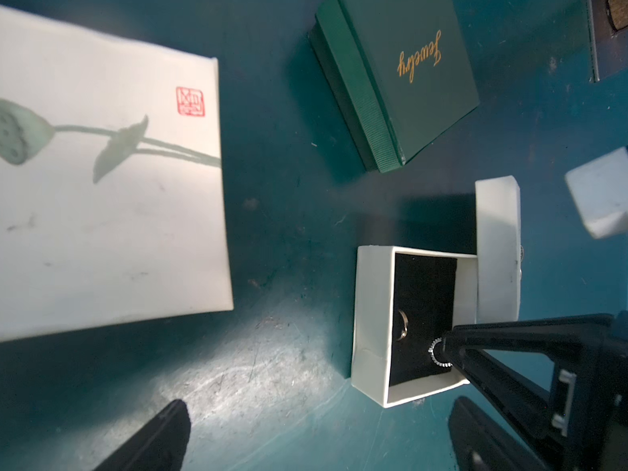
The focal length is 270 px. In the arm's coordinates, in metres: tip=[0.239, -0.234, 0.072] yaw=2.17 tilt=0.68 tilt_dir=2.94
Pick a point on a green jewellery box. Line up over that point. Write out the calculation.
Green jewellery box: at (386, 41)
Going straight down, the gripper lands at: (264, 341)
Error right in the picture ≈ 0.050 m
Error up in the picture ≈ 0.146 m
Picture right, in the arm's axes = (cos(yaw), sin(yaw)) = (cos(2.17), sin(2.17)) = (-0.564, 0.826)
Picture up, in the arm's axes = (-sin(yaw), cos(yaw)) = (-0.826, -0.564)
Move = error right * picture right + error up * picture up = 0.050 * (-0.564, 0.826) + 0.146 * (-0.826, -0.564) = (-0.149, -0.041) m
New position = tip + move = (0.239, -0.234) + (-0.149, -0.041) = (0.090, -0.275) m
Distance to move = sqrt((-0.149)^2 + (-0.041)^2) = 0.155 m
Lined up before the move (within 0.02 m)? 0.155 >= 0.02, so no
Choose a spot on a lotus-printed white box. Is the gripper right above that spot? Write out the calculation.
Lotus-printed white box: at (82, 213)
Going straight down, the gripper lands at: (264, 341)
Error right in the picture ≈ -0.070 m
Error up in the picture ≈ 0.060 m
Picture right, in the arm's axes = (cos(yaw), sin(yaw)) = (cos(2.17), sin(2.17)) = (-0.564, 0.826)
Picture up, in the arm's axes = (-sin(yaw), cos(yaw)) = (-0.826, -0.564)
Move = error right * picture right + error up * picture up = -0.070 * (-0.564, 0.826) + 0.060 * (-0.826, -0.564) = (-0.010, -0.092) m
New position = tip + move = (0.239, -0.234) + (-0.010, -0.092) = (0.229, -0.326) m
Distance to move = sqrt((-0.010)^2 + (-0.092)^2) = 0.093 m
Lined up (within 0.02 m)? 0.093 >= 0.02, so no
